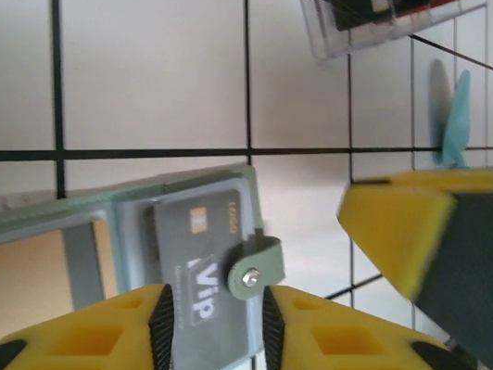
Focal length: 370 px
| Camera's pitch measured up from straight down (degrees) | 43 |
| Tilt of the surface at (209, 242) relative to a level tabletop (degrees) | 2 |
